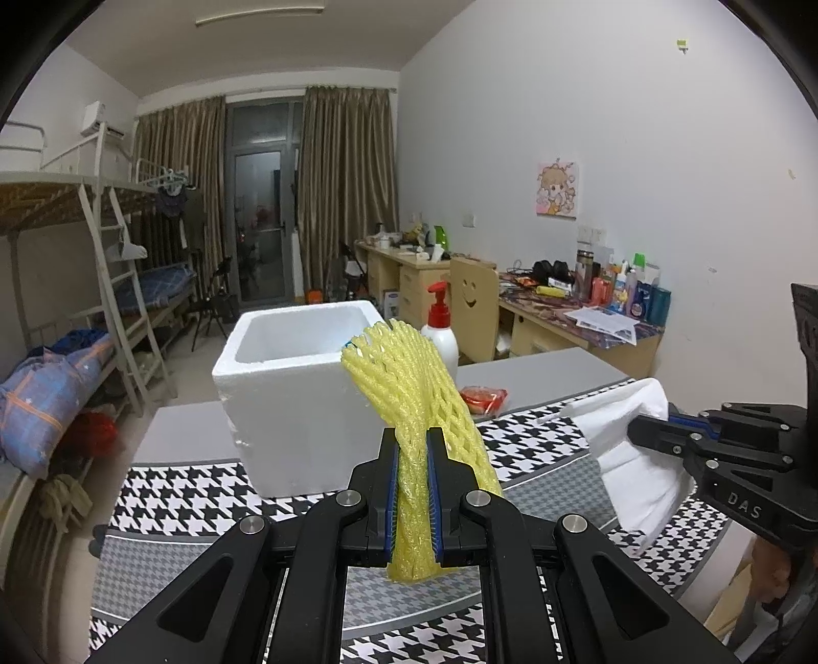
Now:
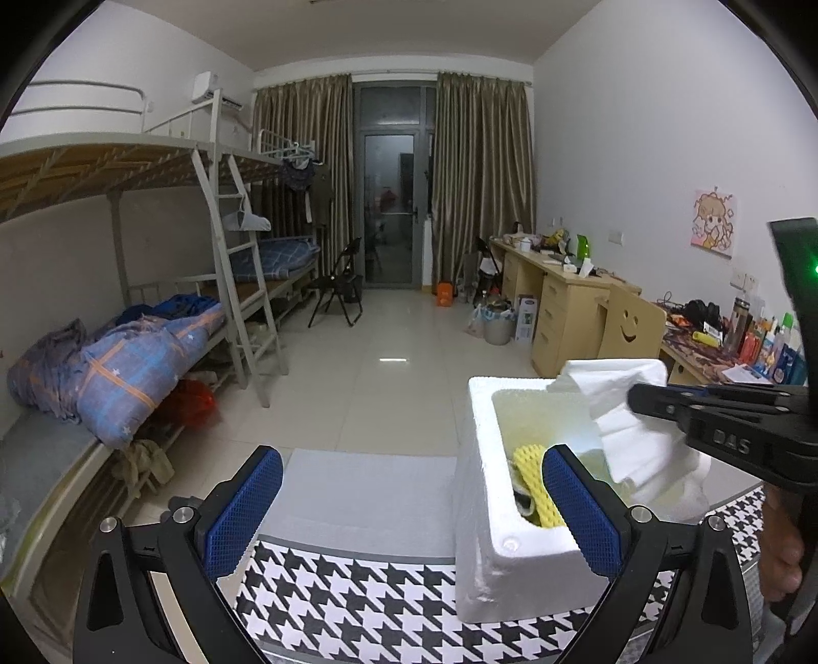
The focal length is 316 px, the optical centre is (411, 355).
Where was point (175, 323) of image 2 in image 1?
[72, 356]
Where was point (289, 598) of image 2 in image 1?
[147, 498]
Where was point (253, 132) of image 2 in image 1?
[133, 161]
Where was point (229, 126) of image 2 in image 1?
[111, 156]
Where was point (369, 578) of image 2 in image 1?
[199, 476]
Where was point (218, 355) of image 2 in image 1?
[113, 388]
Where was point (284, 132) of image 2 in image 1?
[161, 159]
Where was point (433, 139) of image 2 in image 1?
[299, 153]
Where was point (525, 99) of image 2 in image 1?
[388, 105]
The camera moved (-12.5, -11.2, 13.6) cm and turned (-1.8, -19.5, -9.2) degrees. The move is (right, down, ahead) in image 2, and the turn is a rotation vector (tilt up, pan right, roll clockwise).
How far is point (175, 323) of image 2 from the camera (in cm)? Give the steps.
Same point in image 1: (72, 356)
Lens distortion: too large to triangulate
Depth ≈ 119.8 cm
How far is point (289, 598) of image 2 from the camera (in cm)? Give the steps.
Same point in image 1: (147, 498)
Lens distortion: too large to triangulate
Depth ≈ 21.7 cm
